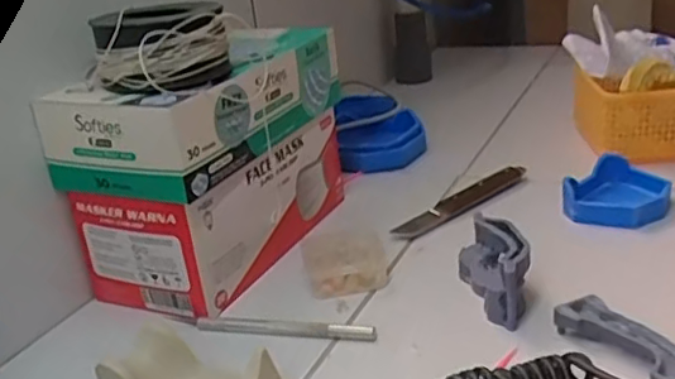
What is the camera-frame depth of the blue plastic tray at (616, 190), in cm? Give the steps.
Edges: (562, 190), (671, 190)
Actual span parallel to the image plane: about 8.3 cm
Span in pixels = 671 - 562 = 109 px
Focal length: about 700 px
Depth = focal length * actual span / span in pixels = 700 * 8.3 / 109 = 53.3 cm
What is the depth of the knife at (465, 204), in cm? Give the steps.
Edges: (394, 237), (523, 167)
Actual span parallel to the image plane: about 11.8 cm
Span in pixels = sqrt((523 - 394)^2 + (237 - 167)^2) = 147 px
Depth = focal length * actual span / span in pixels = 700 * 11.8 / 147 = 56.2 cm
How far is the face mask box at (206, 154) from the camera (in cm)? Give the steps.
Edges: (46, 166), (340, 166)
Actual span parallel to the image plane: about 21.6 cm
Span in pixels = 340 - 46 = 294 px
Depth = focal length * actual span / span in pixels = 700 * 21.6 / 294 = 51.4 cm
